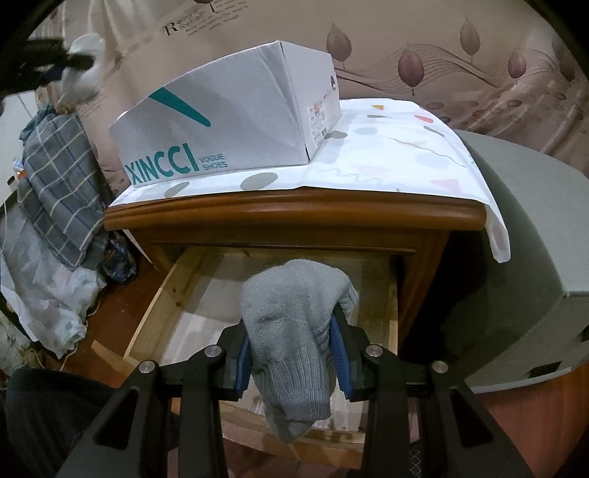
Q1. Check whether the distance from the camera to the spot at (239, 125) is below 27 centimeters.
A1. Yes

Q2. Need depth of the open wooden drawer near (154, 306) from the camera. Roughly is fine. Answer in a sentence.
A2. The open wooden drawer near (154, 306) sits 31 centimeters from the camera.

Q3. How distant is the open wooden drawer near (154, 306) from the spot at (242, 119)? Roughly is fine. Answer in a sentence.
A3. The direct distance between the spot at (242, 119) and the open wooden drawer near (154, 306) works out to 31 centimeters.

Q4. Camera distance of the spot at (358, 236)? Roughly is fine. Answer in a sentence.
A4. The distance from the camera to the spot at (358, 236) is 20 centimeters.

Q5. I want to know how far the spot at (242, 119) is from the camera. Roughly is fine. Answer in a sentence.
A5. From where the picture was taken, the spot at (242, 119) is about 17 centimeters away.

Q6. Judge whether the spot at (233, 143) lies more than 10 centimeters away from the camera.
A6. Yes

